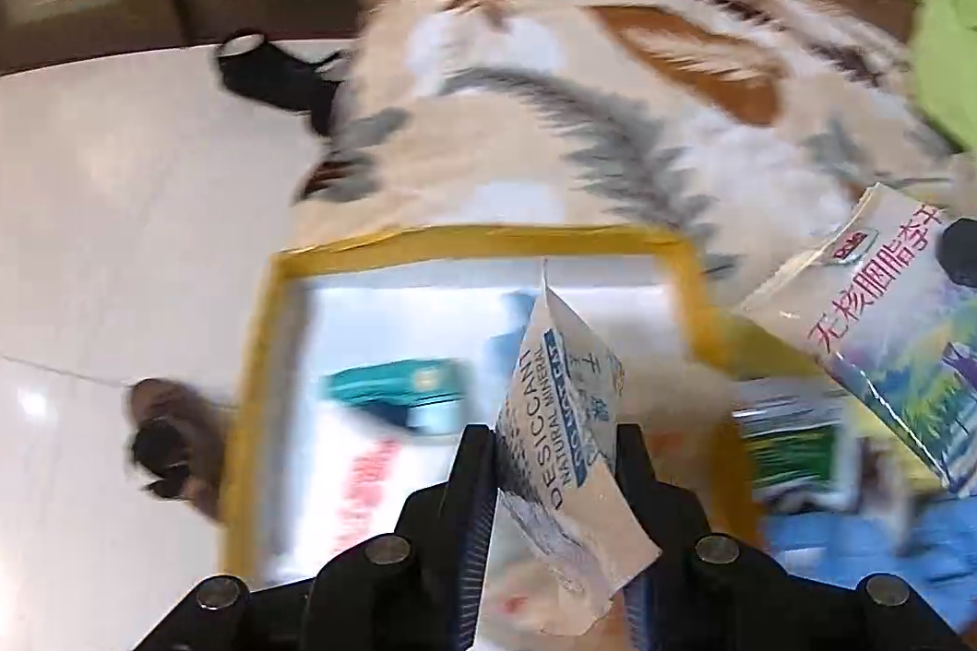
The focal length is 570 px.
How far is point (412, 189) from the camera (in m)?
0.300
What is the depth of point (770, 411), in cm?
24.3
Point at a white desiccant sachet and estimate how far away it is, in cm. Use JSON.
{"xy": [565, 430], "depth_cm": 9.3}
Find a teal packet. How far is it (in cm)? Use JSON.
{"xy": [394, 385], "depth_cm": 22.2}
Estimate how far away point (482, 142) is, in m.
0.319
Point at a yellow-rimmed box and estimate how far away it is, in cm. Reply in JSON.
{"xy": [477, 245], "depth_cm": 24.0}
